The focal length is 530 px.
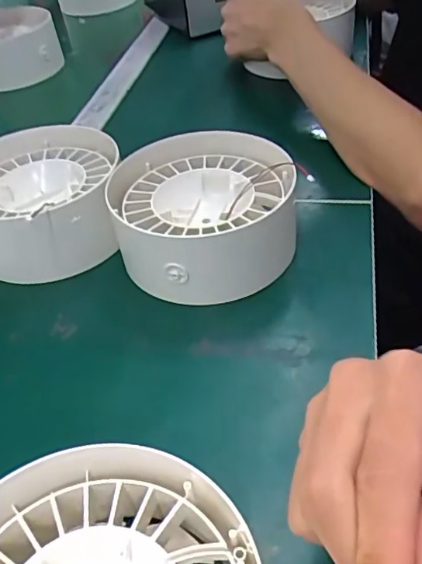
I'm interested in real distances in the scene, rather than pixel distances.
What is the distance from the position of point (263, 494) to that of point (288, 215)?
189mm

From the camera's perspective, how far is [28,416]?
0.337 metres

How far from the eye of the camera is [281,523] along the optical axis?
27.2 cm

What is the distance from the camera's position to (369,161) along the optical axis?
464 millimetres

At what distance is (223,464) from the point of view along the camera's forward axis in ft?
0.976

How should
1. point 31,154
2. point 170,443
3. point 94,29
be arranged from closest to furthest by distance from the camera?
point 170,443 < point 31,154 < point 94,29

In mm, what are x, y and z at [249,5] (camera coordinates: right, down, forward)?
(43, -304, 600)

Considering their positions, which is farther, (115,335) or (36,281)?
(36,281)

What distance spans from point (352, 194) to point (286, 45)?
0.175 m

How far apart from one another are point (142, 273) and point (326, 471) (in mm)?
259

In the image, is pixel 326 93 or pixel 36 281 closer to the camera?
pixel 36 281

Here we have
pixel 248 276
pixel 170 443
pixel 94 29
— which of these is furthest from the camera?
pixel 94 29

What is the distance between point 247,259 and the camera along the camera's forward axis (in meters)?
0.371

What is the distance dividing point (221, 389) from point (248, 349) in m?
0.036

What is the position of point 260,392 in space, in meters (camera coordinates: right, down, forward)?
(0.031, 0.070, 0.333)

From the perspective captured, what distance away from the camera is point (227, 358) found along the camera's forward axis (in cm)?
35.2

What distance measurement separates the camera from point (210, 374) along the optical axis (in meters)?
0.343

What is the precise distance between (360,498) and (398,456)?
17mm

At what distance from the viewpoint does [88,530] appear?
232mm

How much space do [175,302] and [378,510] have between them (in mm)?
262

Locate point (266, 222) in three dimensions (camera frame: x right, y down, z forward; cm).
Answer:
(3.7, -4.0, 35.9)

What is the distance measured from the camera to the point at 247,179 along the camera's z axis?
1.381ft

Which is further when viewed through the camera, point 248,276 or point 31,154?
point 31,154
